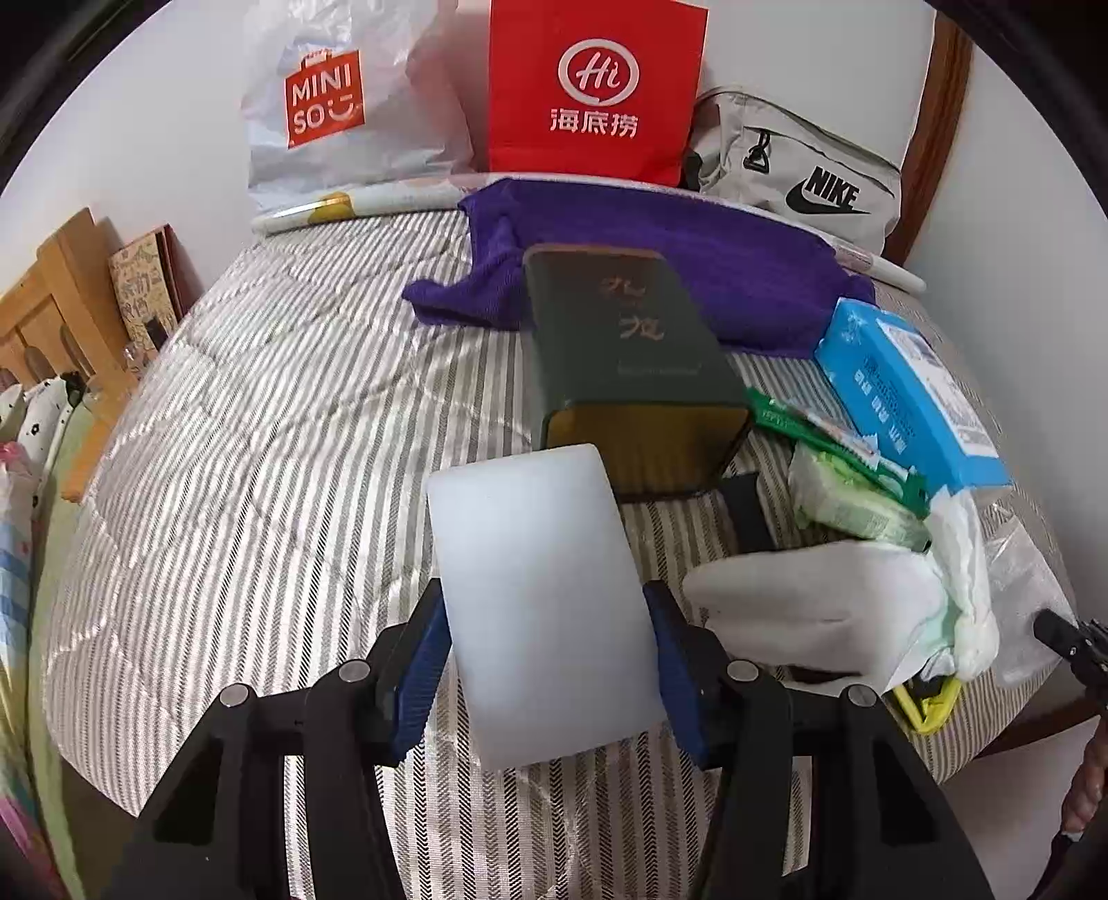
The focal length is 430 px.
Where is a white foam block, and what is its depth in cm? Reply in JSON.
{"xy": [555, 651], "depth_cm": 9.5}
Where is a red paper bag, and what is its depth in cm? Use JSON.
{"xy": [590, 120], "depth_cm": 33.6}
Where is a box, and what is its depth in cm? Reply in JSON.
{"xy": [629, 373], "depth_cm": 14.0}
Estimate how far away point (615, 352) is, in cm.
14.5
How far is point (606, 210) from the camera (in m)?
0.341
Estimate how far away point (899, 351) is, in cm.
19.1
